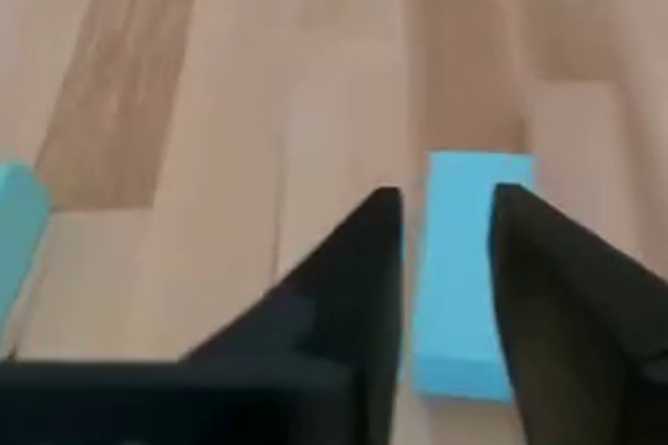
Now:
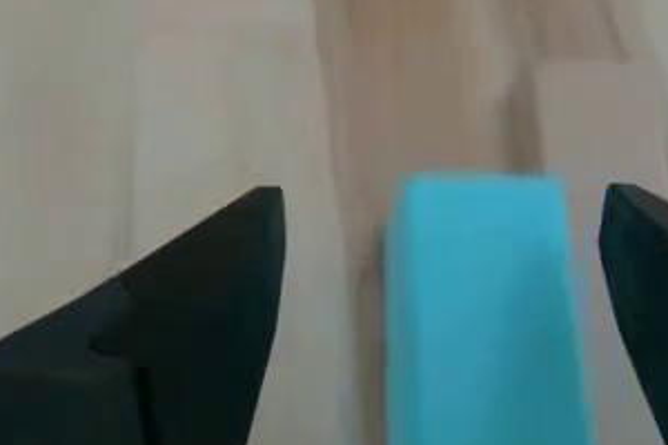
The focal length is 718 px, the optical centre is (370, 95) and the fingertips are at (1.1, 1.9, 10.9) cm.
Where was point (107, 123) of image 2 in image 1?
[274, 118]
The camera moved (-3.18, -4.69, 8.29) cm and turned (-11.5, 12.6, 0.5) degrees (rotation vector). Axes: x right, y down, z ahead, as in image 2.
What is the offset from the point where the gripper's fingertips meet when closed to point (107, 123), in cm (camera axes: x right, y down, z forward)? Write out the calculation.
Match in image 1: (274, 118)
Lens distortion: small
With the camera's turn undone = (274, 118) rotated by (11.5, -12.6, -0.5) degrees = (102, -29)
Shift in y = -29 - 123 = -152 px
Pixels from centre = -29 - 95 = -124 px
Depth = (focal length * move down - pixels from centre * move ahead) / shift = (718 * (-4.69) - (-124) * 8.29) / (-152) = (-3367.42 - (-1027.96)) / (-152) = -2339.46 / (-152) = 15.4 cm
Right of the camera = (x - centre x) * depth / focal length = (107 - 370) * 15.4 / 718 = -5.6 cm
Down from the camera = (y - centre y) * depth / focal length = (123 - 95) * 15.4 / 718 = 0.6 cm
From the fingertips = (right, down, depth) - fingertips = (-5.6, 0.6, 15.4) - (1.1, 1.9, 10.9) = (-6.7, -1.3, 4.5) cm
Is that point where the fingertips would close? no
